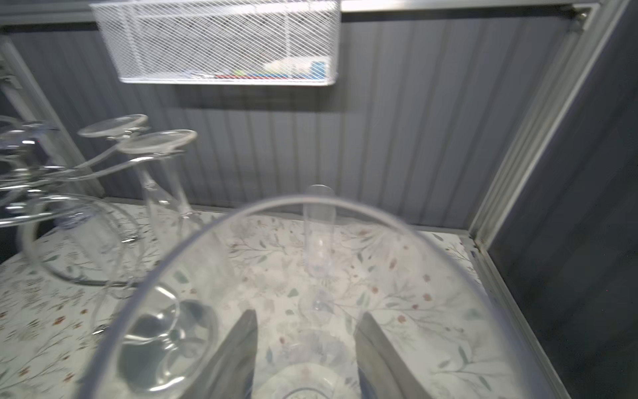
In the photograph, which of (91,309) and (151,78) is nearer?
(151,78)

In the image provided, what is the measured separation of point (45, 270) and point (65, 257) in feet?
0.13

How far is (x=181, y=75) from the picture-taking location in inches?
15.20

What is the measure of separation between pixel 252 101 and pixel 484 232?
65.0 cm

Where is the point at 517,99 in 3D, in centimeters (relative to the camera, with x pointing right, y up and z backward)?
(40.0, 17.0, -42.3)

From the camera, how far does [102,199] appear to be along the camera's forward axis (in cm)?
76.3

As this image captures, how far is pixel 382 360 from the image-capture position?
0.223 ft

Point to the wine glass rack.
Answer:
[104,174]

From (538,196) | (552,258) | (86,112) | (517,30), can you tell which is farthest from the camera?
(86,112)

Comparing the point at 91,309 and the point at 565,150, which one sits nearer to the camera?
the point at 565,150

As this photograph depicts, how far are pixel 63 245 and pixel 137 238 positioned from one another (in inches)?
7.46

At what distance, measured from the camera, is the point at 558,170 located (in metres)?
0.40

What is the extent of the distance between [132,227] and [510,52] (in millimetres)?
937

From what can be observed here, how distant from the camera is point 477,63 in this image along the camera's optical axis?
0.40 m

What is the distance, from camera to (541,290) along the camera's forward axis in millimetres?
412

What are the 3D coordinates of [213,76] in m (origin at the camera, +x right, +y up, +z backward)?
(-0.154, 0.181, -0.366)

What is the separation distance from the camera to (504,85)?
0.41 m

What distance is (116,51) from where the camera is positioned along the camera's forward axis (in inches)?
14.81
